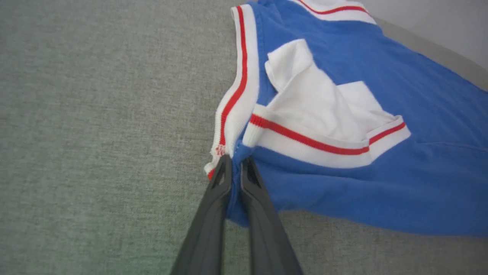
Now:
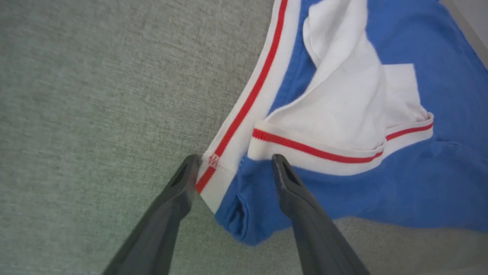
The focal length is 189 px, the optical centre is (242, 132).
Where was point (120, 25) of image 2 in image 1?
[100, 254]
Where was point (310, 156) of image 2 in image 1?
moved
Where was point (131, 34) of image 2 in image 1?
[111, 259]
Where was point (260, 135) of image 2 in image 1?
moved
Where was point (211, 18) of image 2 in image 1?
[179, 213]
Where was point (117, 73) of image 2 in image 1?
out of view
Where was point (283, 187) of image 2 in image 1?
on the gripper
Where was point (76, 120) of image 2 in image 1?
out of view
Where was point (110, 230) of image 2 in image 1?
out of view
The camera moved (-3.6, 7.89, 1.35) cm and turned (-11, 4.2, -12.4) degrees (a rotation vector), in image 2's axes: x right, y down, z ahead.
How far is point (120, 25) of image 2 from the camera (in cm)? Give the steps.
Same point in image 1: (100, 254)
Lens distortion: too large to triangulate
Depth by eye ≈ 8.7 cm
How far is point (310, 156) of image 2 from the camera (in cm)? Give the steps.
Same point in image 1: it moved, so can't triangulate
Depth by eye ≈ 11.1 cm
